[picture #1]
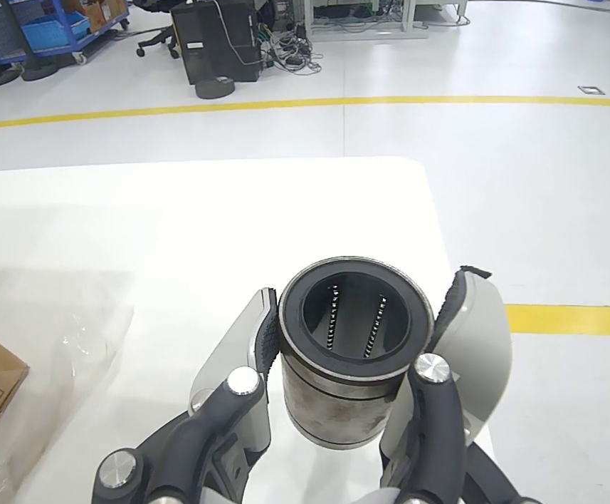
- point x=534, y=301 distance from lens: 0.98 metres
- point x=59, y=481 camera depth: 0.18 metres
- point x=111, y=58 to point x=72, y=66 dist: 0.34 metres
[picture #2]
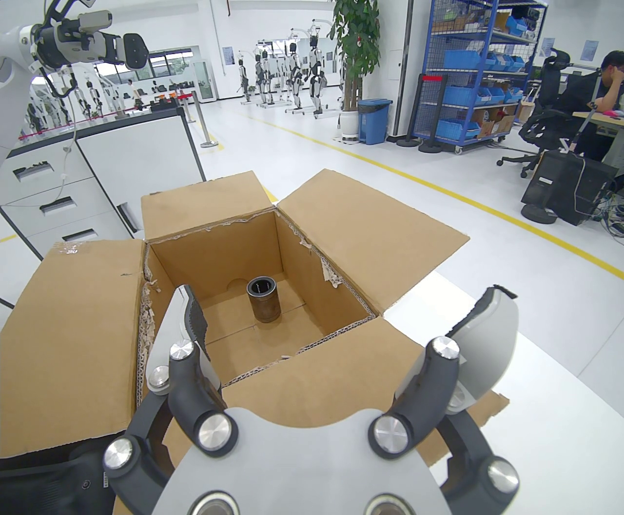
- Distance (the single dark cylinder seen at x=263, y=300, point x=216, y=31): 6.07 metres
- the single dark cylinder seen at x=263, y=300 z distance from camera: 0.40 metres
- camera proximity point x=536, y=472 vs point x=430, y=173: point x=536, y=472
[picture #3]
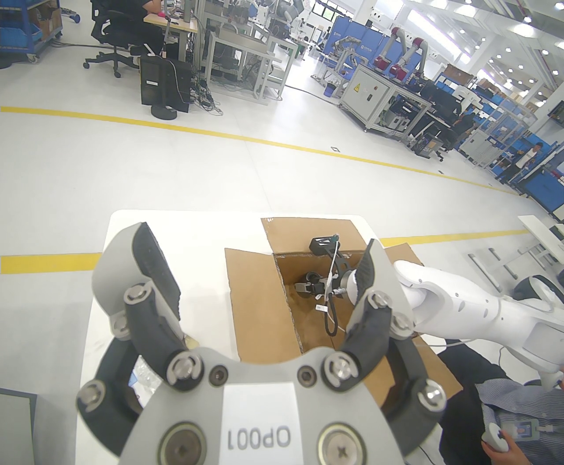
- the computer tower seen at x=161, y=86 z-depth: 2.03 metres
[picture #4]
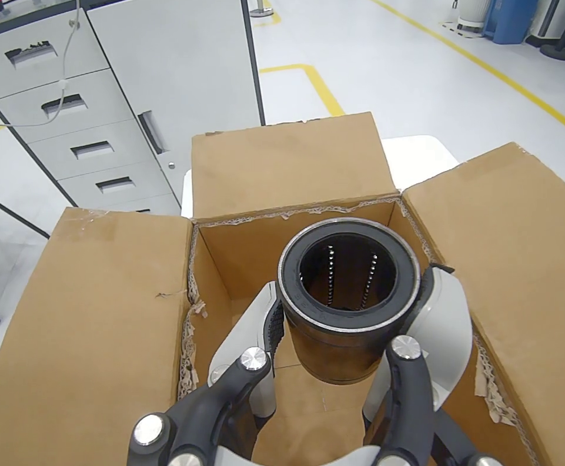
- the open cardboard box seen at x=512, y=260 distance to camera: 0.22 metres
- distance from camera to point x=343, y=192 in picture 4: 0.33 metres
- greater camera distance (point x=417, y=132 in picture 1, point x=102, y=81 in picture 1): point x=102, y=81 in picture 1
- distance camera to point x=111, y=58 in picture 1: 3.02 metres
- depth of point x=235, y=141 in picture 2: 3.73 metres
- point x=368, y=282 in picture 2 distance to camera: 0.26 metres
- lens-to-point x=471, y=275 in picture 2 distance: 1.36 metres
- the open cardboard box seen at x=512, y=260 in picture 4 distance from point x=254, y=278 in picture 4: 0.29 metres
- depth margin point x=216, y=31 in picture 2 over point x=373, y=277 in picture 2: 4.03 metres
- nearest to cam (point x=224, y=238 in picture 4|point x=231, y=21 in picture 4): point x=224, y=238 in picture 4
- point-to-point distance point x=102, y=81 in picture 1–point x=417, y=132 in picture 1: 2.42 metres
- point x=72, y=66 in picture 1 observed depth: 2.97 metres
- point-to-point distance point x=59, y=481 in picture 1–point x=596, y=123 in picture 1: 2.18 metres
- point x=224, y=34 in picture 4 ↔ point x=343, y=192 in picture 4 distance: 0.69 metres
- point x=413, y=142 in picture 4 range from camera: 0.69 metres
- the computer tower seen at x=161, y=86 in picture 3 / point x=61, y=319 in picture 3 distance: 2.18 metres
